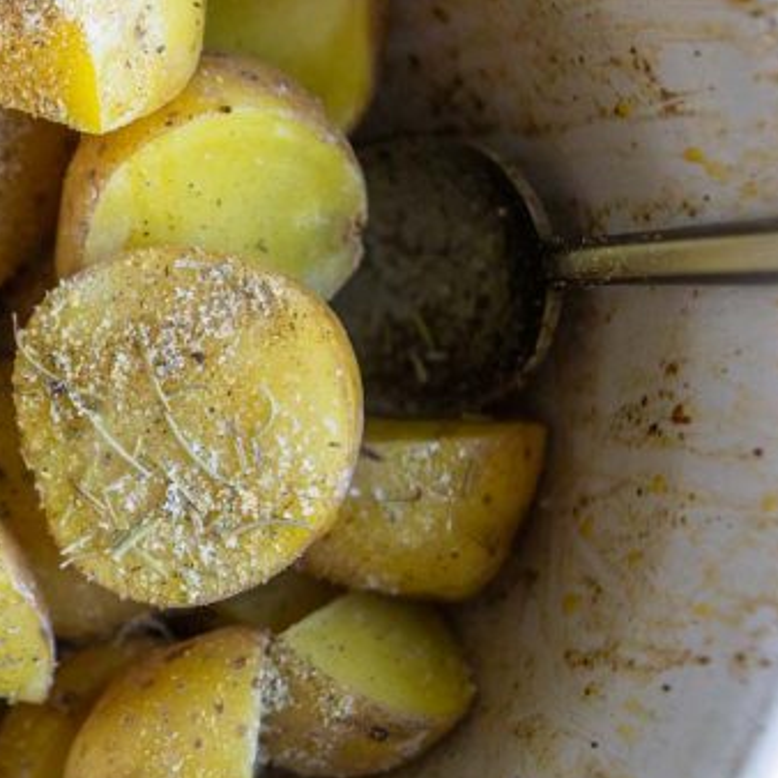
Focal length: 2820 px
Does the baby yellow potato seen at (x=185, y=420) surpass 2.8 cm in width? (yes/no) Yes.
